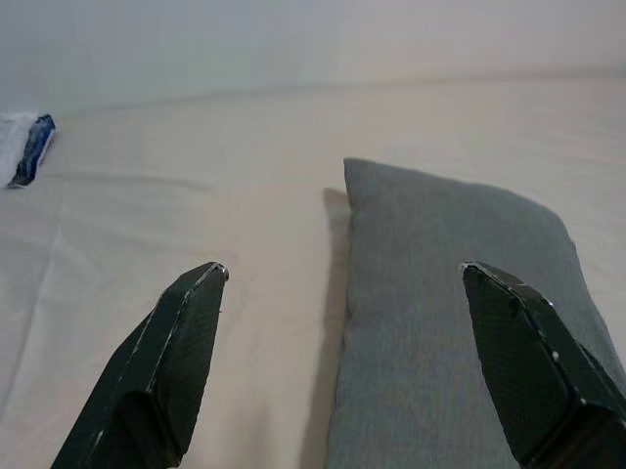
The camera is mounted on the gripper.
Prompt: which is nearer, pixel (439, 294) or pixel (362, 437)
Response: Pixel (362, 437).

Prompt: Hey, which is nearer the camera, pixel (479, 451) or pixel (352, 166)?
Response: Pixel (479, 451).

Prompt: How far off is pixel (589, 127) from whoever took this picture?
Response: 782 mm.

